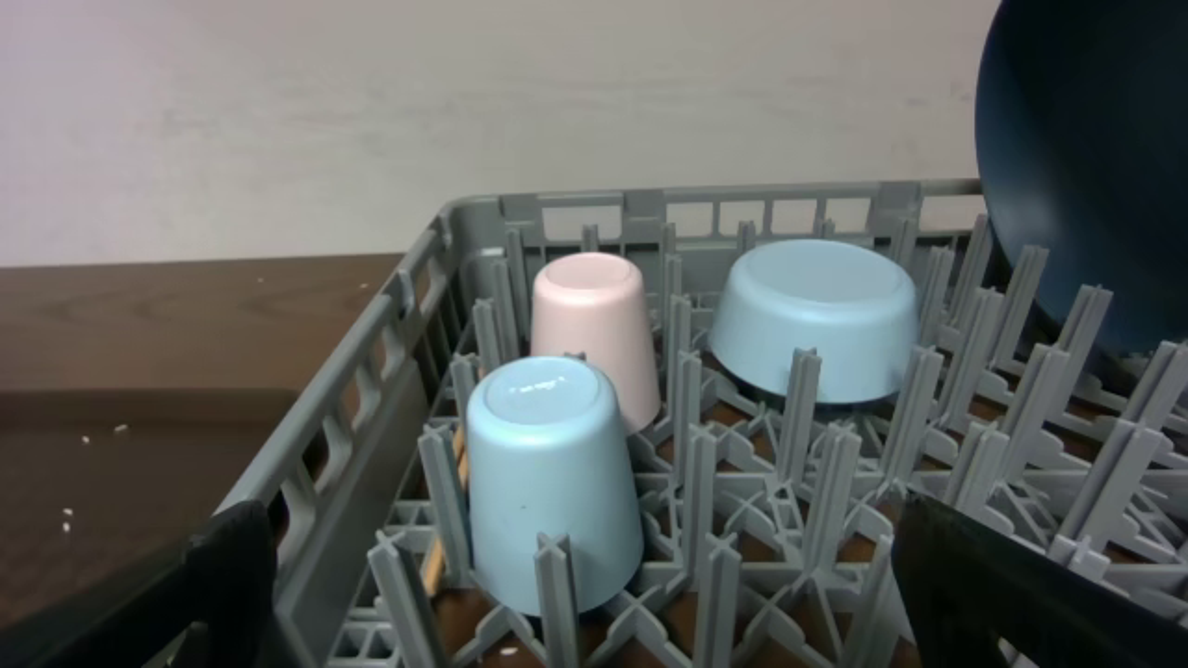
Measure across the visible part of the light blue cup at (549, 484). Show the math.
Real span ≈ 6.3 cm
Edge pixels: (470, 493), (632, 475)
Span in the image = √((632 - 470)² + (493 - 475)²) = 163 px
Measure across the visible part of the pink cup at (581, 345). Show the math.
Real span ≈ 6.3 cm
Edge pixels: (531, 351), (651, 337)
Span in the image = √((651 - 531)² + (351 - 337)²) = 121 px
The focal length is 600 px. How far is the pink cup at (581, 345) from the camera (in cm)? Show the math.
Depth = focal length · real span / span in the image = 600 · 6.3 / 121 = 31.2 cm
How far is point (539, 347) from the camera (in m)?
0.317
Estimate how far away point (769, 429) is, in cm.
33.7
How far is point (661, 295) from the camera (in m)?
0.452
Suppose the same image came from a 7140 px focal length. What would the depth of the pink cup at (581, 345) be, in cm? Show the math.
Depth = focal length · real span / span in the image = 7140 · 6.3 / 121 = 371.8 cm
